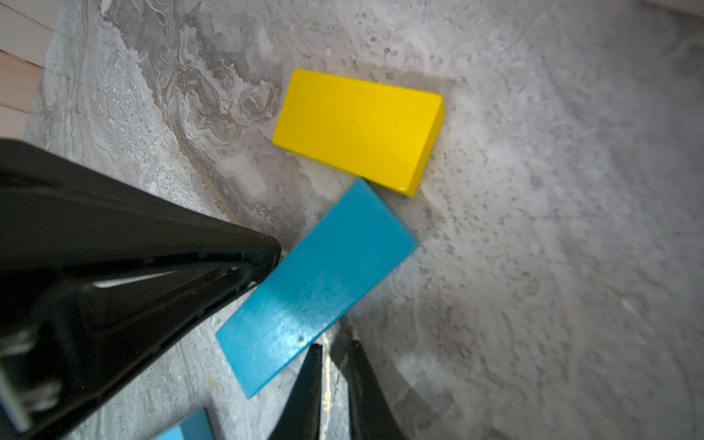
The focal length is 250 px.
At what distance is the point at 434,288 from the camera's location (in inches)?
3.38

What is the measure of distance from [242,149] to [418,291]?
0.350 feet

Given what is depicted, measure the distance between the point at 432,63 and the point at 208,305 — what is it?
0.11 m

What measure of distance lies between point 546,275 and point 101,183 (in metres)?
0.13

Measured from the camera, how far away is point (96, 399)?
6.2cm

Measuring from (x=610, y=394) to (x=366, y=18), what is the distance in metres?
0.14

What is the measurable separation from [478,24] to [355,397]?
0.394 ft

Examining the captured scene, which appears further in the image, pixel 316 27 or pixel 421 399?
pixel 316 27

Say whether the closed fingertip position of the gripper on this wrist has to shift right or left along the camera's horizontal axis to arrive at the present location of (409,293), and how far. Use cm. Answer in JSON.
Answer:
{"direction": "right", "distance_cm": 2.5}

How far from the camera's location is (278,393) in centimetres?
11.1

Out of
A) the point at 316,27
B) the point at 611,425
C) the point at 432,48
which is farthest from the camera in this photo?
the point at 316,27

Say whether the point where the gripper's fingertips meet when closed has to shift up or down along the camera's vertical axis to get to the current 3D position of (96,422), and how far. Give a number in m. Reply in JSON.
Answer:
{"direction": "down", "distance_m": 0.088}

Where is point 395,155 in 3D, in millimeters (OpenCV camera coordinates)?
(18, -18, 78)

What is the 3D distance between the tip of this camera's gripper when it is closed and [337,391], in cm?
1.5

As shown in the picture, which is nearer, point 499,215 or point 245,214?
point 499,215

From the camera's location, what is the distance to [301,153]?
97 mm

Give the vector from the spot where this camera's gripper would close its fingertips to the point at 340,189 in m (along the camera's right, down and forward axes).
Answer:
(0.000, -0.062, 0.009)

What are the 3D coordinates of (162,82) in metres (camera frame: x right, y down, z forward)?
(-0.118, -0.085, 0.166)

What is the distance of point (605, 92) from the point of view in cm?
7.0

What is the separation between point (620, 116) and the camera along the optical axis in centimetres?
6.8

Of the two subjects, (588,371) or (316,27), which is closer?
(588,371)

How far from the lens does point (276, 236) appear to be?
0.385 feet

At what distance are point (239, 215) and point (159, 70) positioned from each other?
0.12 m

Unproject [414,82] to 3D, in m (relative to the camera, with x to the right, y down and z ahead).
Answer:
(0.029, -0.047, 0.093)

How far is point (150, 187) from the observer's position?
0.540 feet

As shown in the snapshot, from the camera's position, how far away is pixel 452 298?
0.273ft

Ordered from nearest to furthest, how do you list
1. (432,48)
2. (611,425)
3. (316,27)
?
(611,425) < (432,48) < (316,27)
